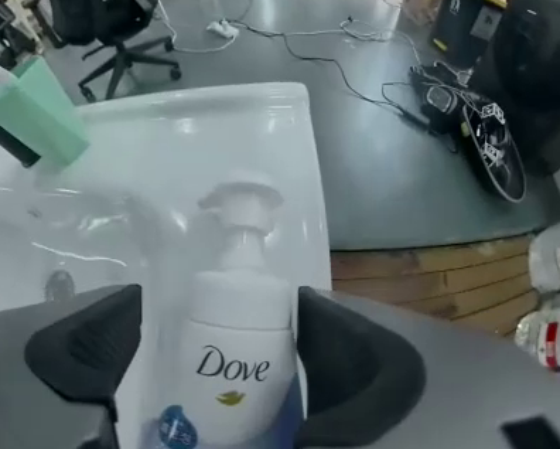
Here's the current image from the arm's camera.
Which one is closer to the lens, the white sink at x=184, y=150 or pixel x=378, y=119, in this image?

The nearer one is the white sink at x=184, y=150.

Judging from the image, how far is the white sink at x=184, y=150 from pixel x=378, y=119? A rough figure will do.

Approximately 97 cm.

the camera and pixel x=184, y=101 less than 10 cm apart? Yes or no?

No

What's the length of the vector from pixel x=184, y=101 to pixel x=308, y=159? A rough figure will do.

The distance is about 13 cm.

